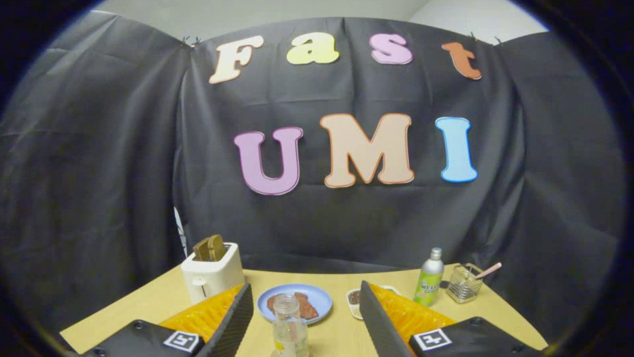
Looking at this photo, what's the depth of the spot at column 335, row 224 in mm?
845
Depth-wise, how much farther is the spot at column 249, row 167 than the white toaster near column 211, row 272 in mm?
457
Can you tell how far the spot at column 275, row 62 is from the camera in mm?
859
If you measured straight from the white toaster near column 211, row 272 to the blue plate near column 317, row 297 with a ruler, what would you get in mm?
303
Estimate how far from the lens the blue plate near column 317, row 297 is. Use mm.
525
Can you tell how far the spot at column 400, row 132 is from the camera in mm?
773
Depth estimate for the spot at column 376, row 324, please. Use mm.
90
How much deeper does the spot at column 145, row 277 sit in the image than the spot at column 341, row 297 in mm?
132
